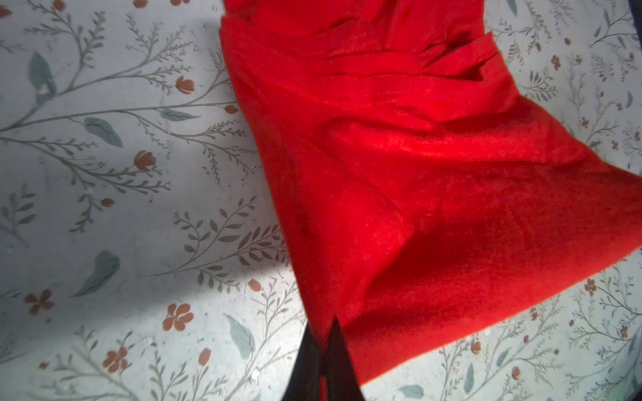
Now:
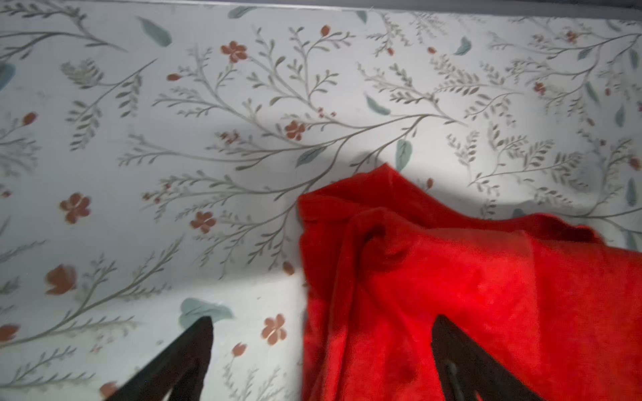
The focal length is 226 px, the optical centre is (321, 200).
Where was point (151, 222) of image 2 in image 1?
out of view
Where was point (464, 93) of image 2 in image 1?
out of view
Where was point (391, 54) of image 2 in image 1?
out of view
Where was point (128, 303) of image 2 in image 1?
out of view
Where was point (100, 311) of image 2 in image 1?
out of view
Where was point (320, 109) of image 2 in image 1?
out of view
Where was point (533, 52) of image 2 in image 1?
out of view
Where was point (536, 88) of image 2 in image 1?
out of view
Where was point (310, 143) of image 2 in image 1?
out of view
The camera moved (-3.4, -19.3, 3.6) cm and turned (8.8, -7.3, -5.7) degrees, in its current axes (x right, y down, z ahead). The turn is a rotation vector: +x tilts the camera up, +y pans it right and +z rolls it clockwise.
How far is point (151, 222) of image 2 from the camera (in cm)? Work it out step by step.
Match in image 1: out of view, so can't triangulate
Depth ≈ 14.5 cm
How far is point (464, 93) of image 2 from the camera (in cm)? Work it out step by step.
Match in image 1: out of view, so can't triangulate
Depth ≈ 21.3 cm
